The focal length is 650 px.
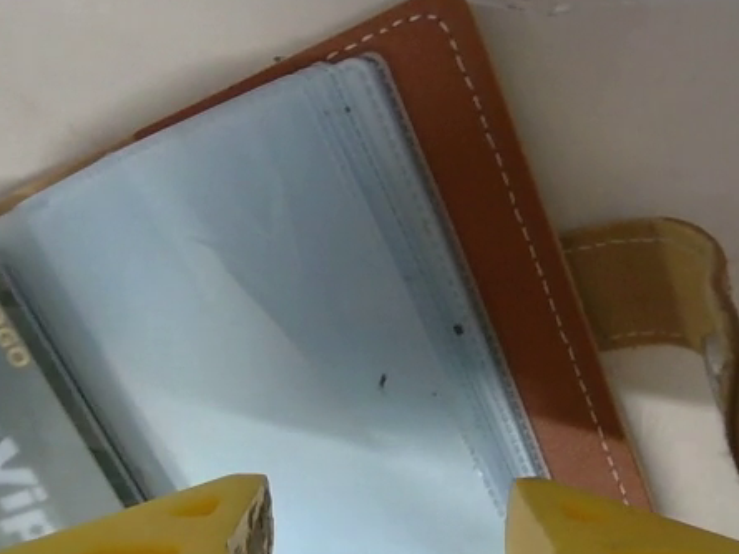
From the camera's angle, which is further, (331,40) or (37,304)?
(37,304)

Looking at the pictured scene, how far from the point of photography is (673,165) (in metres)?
0.097

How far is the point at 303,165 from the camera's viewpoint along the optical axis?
105 millimetres

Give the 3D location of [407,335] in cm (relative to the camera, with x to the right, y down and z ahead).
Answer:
(0.6, 1.0, 11.1)

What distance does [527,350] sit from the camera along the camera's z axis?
110mm

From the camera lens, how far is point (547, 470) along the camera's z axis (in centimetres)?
11.7

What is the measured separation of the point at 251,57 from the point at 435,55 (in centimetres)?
3.0

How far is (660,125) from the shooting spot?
0.096 m

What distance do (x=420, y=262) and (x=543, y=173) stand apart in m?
0.024

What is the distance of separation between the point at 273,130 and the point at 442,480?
0.069 metres

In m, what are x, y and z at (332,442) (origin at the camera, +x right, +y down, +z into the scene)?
(-0.007, 0.030, 0.120)

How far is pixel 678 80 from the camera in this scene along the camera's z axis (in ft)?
0.307

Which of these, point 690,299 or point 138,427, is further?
point 138,427

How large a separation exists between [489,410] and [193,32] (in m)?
0.080

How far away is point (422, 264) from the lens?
107 millimetres

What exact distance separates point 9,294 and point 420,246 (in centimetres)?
7.6

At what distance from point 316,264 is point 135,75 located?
44 mm

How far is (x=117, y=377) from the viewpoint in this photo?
0.123 m

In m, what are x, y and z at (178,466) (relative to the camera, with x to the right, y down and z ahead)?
(-0.037, 0.037, 0.126)

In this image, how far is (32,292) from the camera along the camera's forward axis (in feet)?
0.395

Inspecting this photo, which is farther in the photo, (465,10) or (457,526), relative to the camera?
(457,526)
